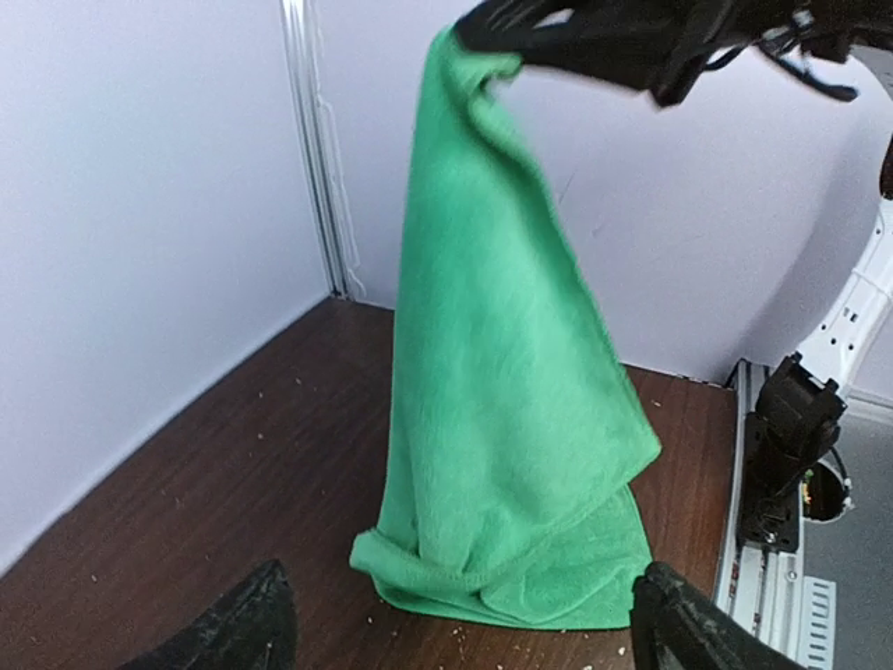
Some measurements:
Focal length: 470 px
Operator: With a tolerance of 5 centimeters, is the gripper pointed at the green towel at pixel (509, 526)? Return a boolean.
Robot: False
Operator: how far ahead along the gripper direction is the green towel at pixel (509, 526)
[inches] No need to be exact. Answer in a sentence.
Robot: Counting only the direction the gripper points, the green towel at pixel (509, 526) is ahead of the jaw tips by 5 inches.
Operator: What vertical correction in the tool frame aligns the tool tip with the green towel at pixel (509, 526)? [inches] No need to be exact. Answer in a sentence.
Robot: The TCP, moving up or down in gripper coordinates to center on the green towel at pixel (509, 526), needs to go 5 inches down.
